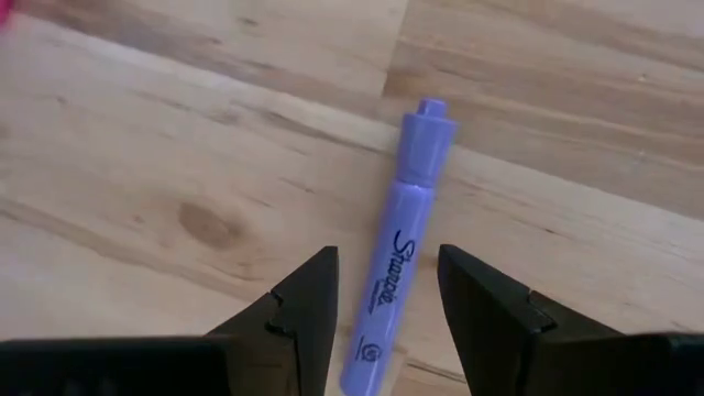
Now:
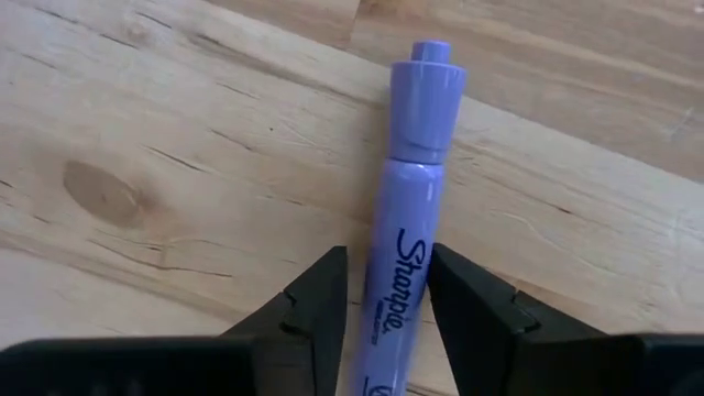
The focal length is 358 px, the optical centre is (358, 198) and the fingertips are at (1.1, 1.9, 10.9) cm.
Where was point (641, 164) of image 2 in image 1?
[607, 194]
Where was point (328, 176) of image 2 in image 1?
[361, 207]
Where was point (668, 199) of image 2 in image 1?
[633, 220]
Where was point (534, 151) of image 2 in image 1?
[520, 186]
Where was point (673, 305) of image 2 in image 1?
[648, 304]
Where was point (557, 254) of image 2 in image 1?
[547, 263]
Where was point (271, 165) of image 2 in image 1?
[321, 201]
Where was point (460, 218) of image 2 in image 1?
[469, 235]
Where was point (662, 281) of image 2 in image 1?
[637, 285]
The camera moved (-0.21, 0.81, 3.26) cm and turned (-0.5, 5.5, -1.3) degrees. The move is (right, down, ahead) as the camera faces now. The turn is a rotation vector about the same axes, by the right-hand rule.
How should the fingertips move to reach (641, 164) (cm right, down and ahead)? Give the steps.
Match in image 1: (607, 194)
Lens distortion: small
Corrected for the turn = (607, 194) rotated by (0.5, -5.5, 1.3) degrees = (559, 196)
Parallax in x = 559 - 641 = -82 px
Pixels from centre = 559 - 358 = 201 px
Depth = (focal length * move right - pixels from centre * move ahead) / parallax = (358 * (-0.21) - 201 * 3.26) / (-82) = (-75.18 - 655.26) / (-82) = -730.44 / (-82) = 8.9 cm
Right of the camera = (x - centre x) * depth / focal length = (641 - 358) * 8.9 / 358 = 7.0 cm
Down from the camera = (y - centre y) * depth / focal length = (164 - 198) * 8.9 / 358 = -0.8 cm
From the fingertips = (right, down, depth) - fingertips = (7.0, -0.8, 8.9) - (1.1, 1.9, 10.9) = (5.9, -2.7, -2.0) cm
Between the fingers? no
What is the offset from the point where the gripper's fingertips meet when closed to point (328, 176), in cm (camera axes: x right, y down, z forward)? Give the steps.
Match in image 1: (361, 207)
Lens distortion: small
Corrected for the turn = (361, 207) rotated by (0.5, -5.5, 1.3) degrees = (326, 204)
Parallax in y = 204 - 176 = 28 px
Pixels from centre = 204 - 198 = 6 px
Depth = (focal length * move down - pixels from centre * move ahead) / parallax = (358 * 0.81 - 6 * 3.26) / 28 = (289.98 - 19.56) / 28 = 270.42 / 28 = 9.7 cm
Right of the camera = (x - centre x) * depth / focal length = (328 - 358) * 9.7 / 358 = -0.8 cm
Down from the camera = (y - centre y) * depth / focal length = (176 - 198) * 9.7 / 358 = -0.6 cm
From the fingertips = (right, down, depth) - fingertips = (-0.8, -0.6, 9.7) - (1.1, 1.9, 10.9) = (-1.9, -2.5, -1.2) cm
Between the fingers? no
